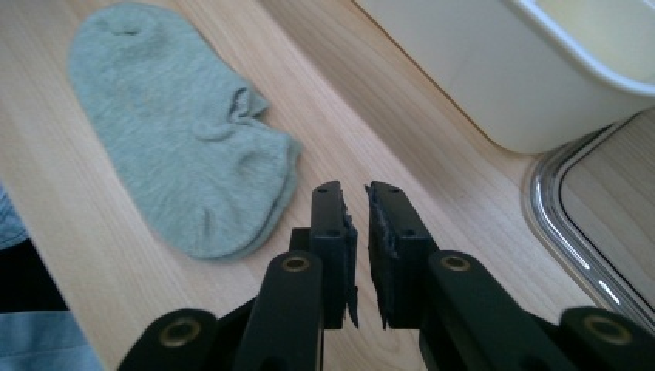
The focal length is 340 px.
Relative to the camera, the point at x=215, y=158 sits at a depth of 0.179 metres.
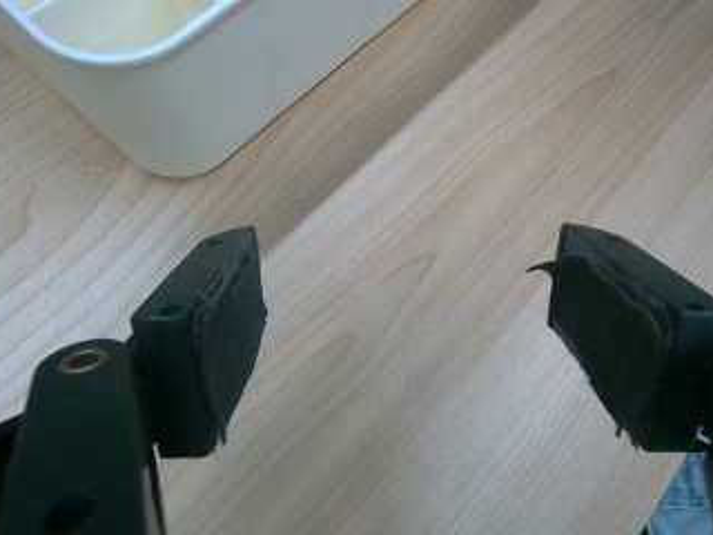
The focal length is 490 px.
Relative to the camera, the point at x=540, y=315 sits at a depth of 0.198 metres.
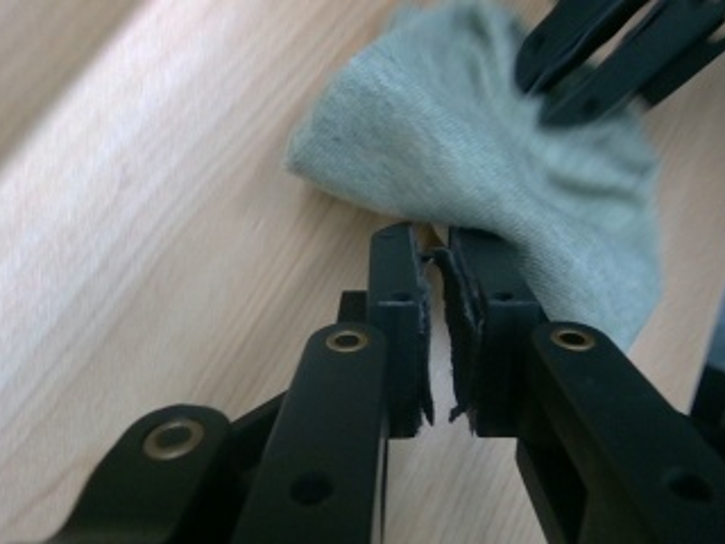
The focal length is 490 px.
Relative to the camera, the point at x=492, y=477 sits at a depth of 0.117 metres.
